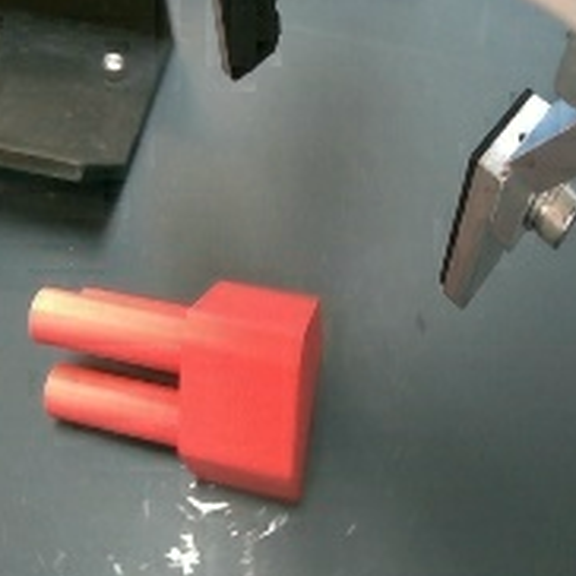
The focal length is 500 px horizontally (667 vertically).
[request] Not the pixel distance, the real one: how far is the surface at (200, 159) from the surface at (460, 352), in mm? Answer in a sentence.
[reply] The distance from the surface at (200, 159) to the surface at (460, 352) is 147 mm.
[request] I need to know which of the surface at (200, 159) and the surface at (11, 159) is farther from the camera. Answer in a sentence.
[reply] Between the surface at (200, 159) and the surface at (11, 159), the greater distance from the camera belongs to the surface at (200, 159).
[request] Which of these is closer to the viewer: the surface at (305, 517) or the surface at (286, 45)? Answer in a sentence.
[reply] Comparing the surface at (305, 517) and the surface at (286, 45), the smaller distance from the camera belongs to the surface at (305, 517).
